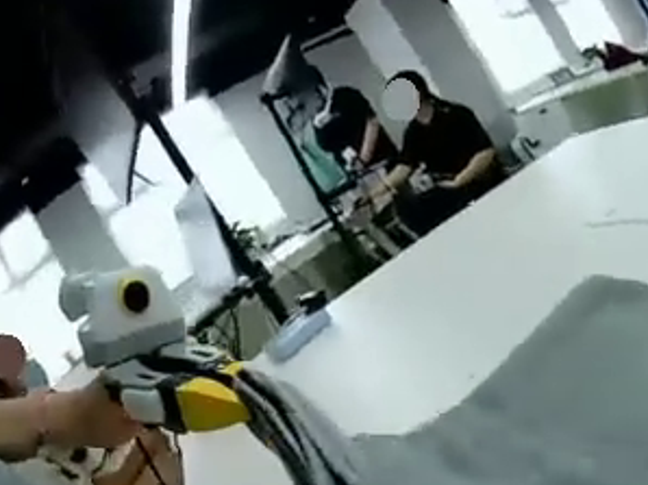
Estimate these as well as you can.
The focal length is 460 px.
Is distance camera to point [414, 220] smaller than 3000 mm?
Yes
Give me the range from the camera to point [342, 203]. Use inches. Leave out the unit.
94
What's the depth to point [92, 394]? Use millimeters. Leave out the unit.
325
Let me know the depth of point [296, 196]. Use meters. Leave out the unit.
4.88
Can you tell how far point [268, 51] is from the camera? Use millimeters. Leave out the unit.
4770
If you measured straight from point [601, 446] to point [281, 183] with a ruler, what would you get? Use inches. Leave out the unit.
188
